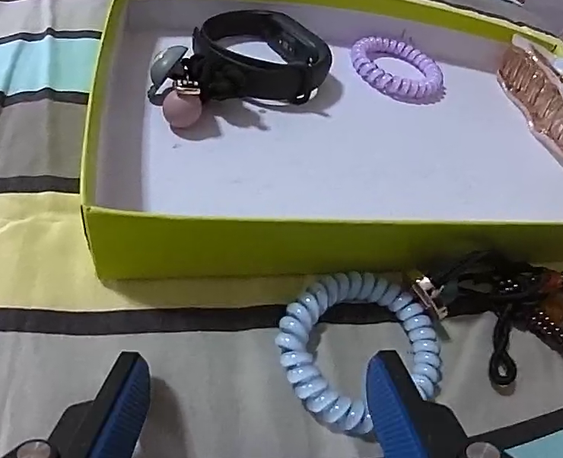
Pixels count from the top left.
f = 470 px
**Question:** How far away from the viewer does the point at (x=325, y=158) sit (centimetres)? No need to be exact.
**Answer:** 19 cm

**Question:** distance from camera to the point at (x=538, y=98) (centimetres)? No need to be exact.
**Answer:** 24 cm

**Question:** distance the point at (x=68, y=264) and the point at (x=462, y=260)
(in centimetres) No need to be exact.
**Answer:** 13 cm

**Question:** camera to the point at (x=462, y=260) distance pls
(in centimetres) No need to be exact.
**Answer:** 15 cm

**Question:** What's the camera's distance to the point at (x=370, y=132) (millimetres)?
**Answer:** 204 mm

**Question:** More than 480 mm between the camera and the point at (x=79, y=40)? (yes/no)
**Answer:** No

